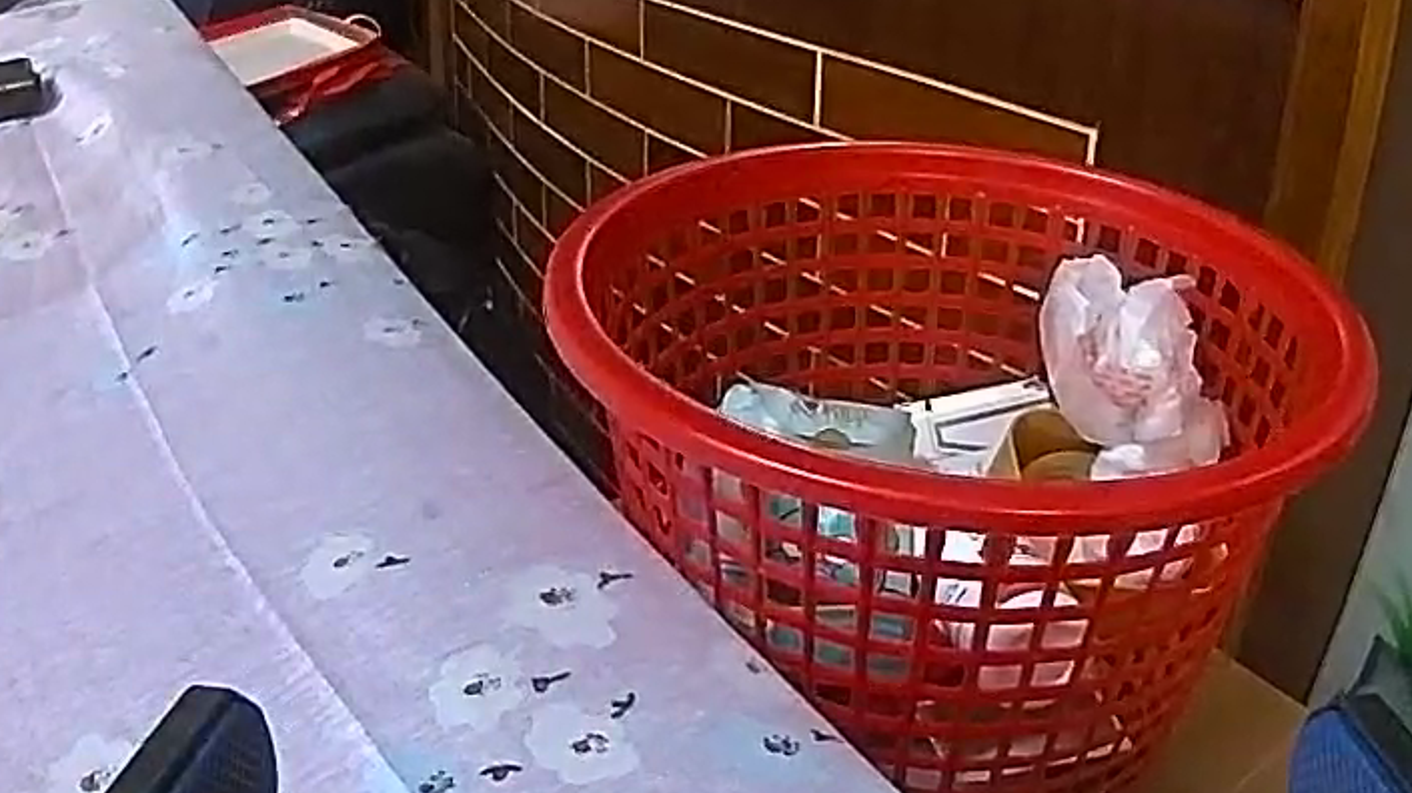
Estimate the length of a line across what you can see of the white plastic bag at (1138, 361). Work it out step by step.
Physical span ~ 4.2 cm
Edge pixels: (1052, 386), (1194, 346)
Span in the image = sqrt((1194 - 1052)**2 + (386 - 346)**2) = 148 px
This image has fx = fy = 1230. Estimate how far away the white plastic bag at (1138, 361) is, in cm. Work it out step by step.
Depth = focal length * physical span / span in the image = 1230 * 4.2 / 148 = 34.9 cm
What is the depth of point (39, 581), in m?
0.242
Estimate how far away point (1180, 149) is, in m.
0.603
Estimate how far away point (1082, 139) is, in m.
0.648
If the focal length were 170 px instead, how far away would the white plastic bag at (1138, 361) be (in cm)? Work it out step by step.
Depth = focal length * physical span / span in the image = 170 * 4.2 / 148 = 4.8 cm
